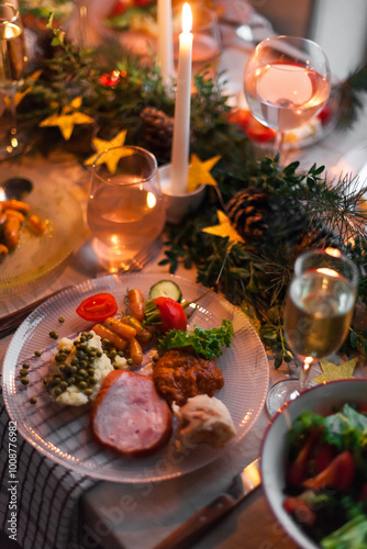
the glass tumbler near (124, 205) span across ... 3.3 inches
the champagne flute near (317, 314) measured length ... 5.9 inches
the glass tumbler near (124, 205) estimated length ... 5.5 inches
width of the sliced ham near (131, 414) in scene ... 3.2 inches
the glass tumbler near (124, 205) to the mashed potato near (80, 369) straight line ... 8.7 inches
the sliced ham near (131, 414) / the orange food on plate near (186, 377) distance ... 2.5 inches
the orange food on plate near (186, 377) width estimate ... 2.6 inches
